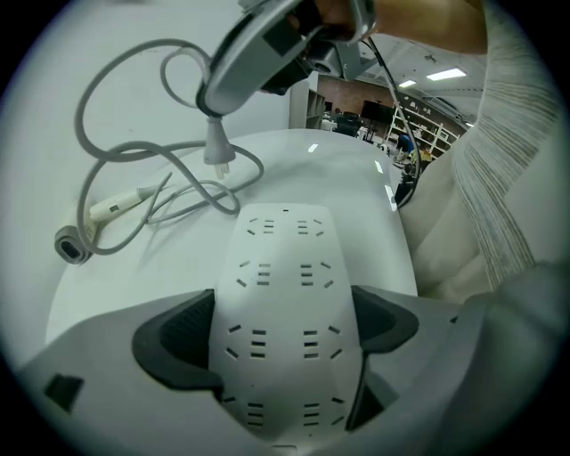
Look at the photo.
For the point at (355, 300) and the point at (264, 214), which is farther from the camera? The point at (264, 214).
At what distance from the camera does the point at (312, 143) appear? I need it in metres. Approximately 0.374 meters.
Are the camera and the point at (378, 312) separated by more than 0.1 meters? No.
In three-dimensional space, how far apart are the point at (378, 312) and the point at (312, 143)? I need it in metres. Approximately 0.440 meters.
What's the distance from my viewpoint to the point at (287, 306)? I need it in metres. Approximately 0.078 meters.
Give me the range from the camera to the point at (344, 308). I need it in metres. Approximately 0.078 meters.
